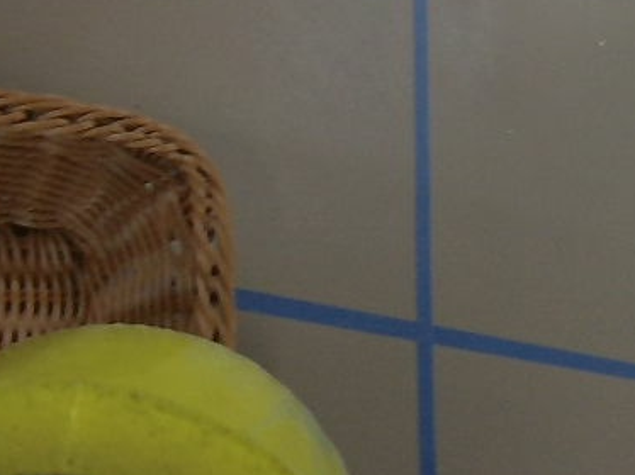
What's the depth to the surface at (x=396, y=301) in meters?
0.43

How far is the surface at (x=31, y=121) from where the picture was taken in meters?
0.26

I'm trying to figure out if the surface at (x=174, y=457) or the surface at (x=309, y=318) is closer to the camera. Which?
surface at (x=174, y=457)

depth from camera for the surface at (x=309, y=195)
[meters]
0.41

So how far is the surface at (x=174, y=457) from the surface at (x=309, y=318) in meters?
0.28

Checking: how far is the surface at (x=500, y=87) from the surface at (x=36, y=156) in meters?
0.34

